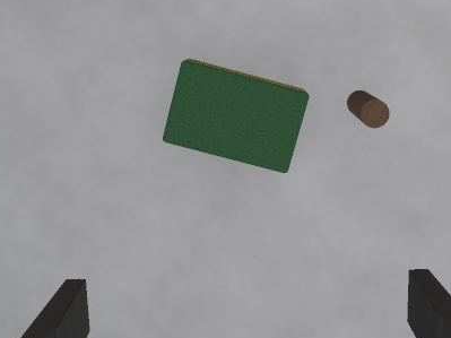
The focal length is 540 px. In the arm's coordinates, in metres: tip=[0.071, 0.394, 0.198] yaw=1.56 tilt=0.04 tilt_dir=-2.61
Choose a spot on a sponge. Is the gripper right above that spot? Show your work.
Sponge: pixel (235, 115)
Going straight down, the gripper lands at: (251, 124)
Error right in the picture ~ -0.011 m
Error up in the picture ~ 0.007 m
Picture right, in the arm's axes = (cos(yaw), sin(yaw)) = (cos(1.56), sin(1.56)) = (0.011, 1.000)
Picture up, in the arm's axes = (-sin(yaw), cos(yaw)) = (-1.000, 0.011)
Move = error right * picture right + error up * picture up = -0.011 * (0.011, 1.000) + 0.007 * (-1.000, 0.011) = (-0.007, -0.011) m
Target = tip + move = (0.071, 0.394) + (-0.007, -0.011) = (0.064, 0.383) m
Distance to move = sqrt((-0.007)**2 + (-0.011)**2) = 0.013 m
Lined up (within 0.02 m)? 0.013 < 0.02, so yes
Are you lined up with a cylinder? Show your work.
Cylinder: pixel (367, 109)
Going straight down, the gripper lands at: (251, 124)
Error right in the picture ~ 0.078 m
Error up in the picture ~ 0.014 m
Picture right, in the arm's axes = (cos(yaw), sin(yaw)) = (cos(1.56), sin(1.56)) = (0.011, 1.000)
Picture up, in the arm's axes = (-sin(yaw), cos(yaw)) = (-1.000, 0.011)
Move = error right * picture right + error up * picture up = 0.078 * (0.011, 1.000) + 0.014 * (-1.000, 0.011) = (-0.013, 0.078) m
Target = tip + move = (0.071, 0.394) + (-0.013, 0.078) = (0.058, 0.472) m
Distance to move = sqrt((-0.013)**2 + 0.078**2) = 0.079 m
Lined up (within 0.02 m)? 0.079 >= 0.02, so no
